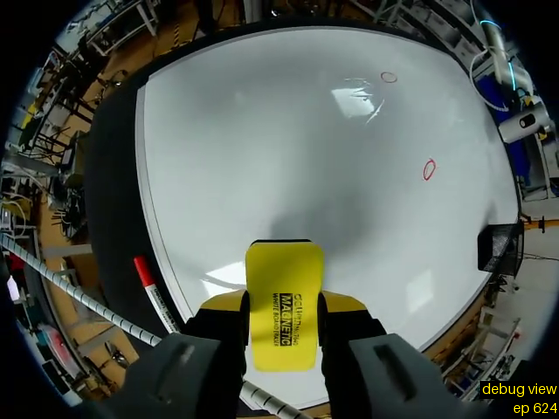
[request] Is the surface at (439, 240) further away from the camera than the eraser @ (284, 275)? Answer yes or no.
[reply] Yes
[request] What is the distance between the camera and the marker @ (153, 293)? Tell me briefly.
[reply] Approximately 0.162 metres.
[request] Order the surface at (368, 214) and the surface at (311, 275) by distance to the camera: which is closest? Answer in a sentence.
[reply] The surface at (311, 275) is the nearer one.
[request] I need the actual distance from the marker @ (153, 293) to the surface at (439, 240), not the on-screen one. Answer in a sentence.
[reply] The distance is about 0.367 metres.
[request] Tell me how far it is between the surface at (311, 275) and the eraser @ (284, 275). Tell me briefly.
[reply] Straight line: 0.016 metres.
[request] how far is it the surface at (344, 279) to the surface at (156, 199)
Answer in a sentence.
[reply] My estimate is 0.224 metres.
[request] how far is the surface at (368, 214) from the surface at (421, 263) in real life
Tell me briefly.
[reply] About 0.104 metres, straight-line.
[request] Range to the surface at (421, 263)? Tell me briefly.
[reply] 0.178 metres or so.
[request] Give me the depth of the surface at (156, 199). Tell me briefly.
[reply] Roughly 0.172 metres.
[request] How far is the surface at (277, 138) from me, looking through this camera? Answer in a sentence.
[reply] It's 0.181 metres away.
